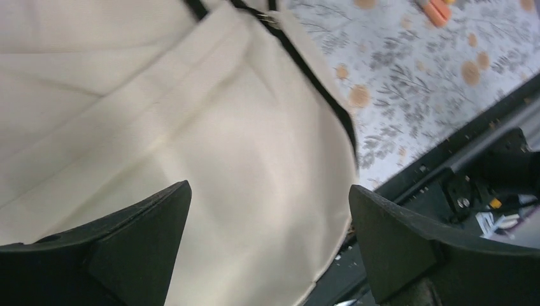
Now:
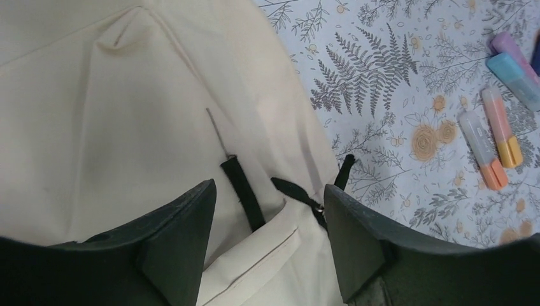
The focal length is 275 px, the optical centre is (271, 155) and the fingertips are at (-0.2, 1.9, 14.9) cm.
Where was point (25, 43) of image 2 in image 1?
out of view
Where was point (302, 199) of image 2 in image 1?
[237, 4]
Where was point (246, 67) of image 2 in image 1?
out of view
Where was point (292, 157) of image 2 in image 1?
out of view
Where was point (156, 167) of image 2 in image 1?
out of view
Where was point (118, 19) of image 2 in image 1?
out of view
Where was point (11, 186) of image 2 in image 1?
out of view
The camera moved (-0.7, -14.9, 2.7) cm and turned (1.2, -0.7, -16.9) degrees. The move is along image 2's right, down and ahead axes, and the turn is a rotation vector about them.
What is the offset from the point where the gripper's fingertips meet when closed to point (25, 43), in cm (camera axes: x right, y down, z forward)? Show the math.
In image 1: out of view, so can't triangulate
Depth ≈ 14.2 cm
Right of the camera ≈ -12.9 cm
Down from the camera ≈ -5.9 cm
Offset = (right, down, depth) - fingertips = (-12.9, -5.9, 14.2) - (-0.2, 1.9, 14.9) = (-12.7, -7.8, -0.7) cm
Is that point where the fingertips would close? no
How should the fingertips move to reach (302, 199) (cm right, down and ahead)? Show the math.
In image 1: (237, 4)
Lens distortion: small
With the camera's turn undone = (237, 4) rotated by (-1.2, 0.7, 16.9) degrees = (285, 9)
Disparity in y = 9 - 199 = -190 px
Pixels from centre = 9 - 155 = -146 px
Depth = (focal length * move down - pixels from centre * move ahead) / disparity = (275 * (-14.9) - (-146) * 2.7) / (-190) = (-4097.5 - (-394.2)) / (-190) = -3703.3 / (-190) = 19.5 cm
Right of the camera = (x - centre x) * depth / focal length = (302 - 271) * 19.5 / 275 = 2.2 cm
Down from the camera = (y - centre y) * depth / focal length = (199 - 155) * 19.5 / 275 = 3.1 cm
Offset = (right, down, depth) - fingertips = (2.2, 3.1, 19.5) - (-0.2, 1.9, 14.9) = (2.4, 1.2, 4.6) cm
Is that point where the fingertips would close? no
